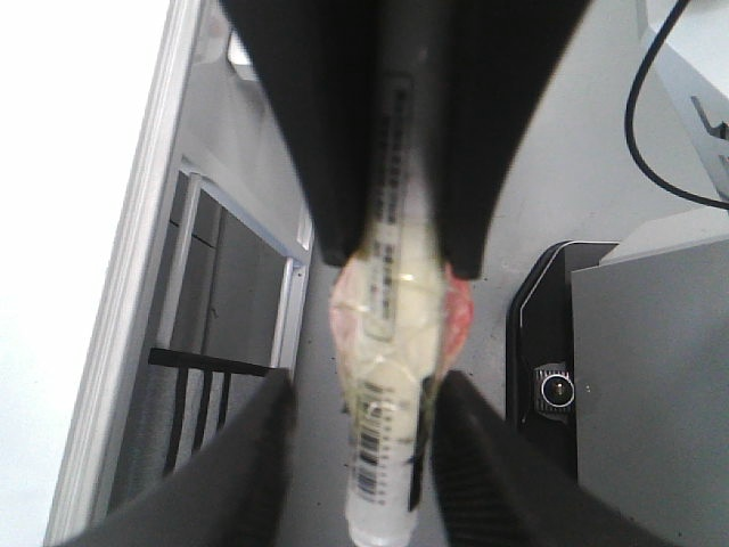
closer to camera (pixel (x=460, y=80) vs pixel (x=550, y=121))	Pixel (x=460, y=80)
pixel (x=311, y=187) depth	0.083 m
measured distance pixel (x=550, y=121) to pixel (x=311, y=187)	1.187 m
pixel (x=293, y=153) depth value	0.080 m
